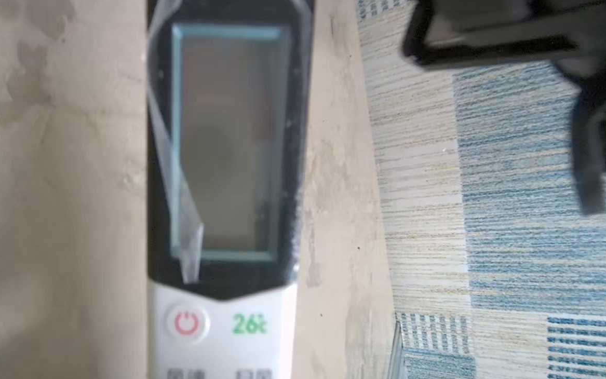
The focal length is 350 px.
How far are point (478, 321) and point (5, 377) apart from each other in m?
0.645

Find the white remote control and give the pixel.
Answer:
(220,225)

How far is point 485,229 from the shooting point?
1.853 feet

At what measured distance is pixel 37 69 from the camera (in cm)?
8.0

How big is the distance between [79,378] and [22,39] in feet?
0.281

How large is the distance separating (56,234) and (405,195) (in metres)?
0.542

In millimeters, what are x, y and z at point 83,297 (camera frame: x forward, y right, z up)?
(84, -61, -28)

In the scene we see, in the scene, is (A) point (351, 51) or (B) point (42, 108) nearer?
(B) point (42, 108)

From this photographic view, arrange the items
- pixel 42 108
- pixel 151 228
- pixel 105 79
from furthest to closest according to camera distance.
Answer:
pixel 105 79 → pixel 42 108 → pixel 151 228

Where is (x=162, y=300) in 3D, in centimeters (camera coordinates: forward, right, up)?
(5.8, -2.5, -1.9)

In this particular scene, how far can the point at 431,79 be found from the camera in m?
0.535

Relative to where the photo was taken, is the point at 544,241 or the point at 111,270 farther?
the point at 544,241

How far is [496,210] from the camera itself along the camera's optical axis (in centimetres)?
55.5

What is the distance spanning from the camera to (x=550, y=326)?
1.881 ft

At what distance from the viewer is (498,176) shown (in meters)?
0.544

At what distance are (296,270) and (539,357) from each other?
0.656 meters

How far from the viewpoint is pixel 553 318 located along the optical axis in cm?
57.0

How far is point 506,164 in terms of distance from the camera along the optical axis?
538 mm
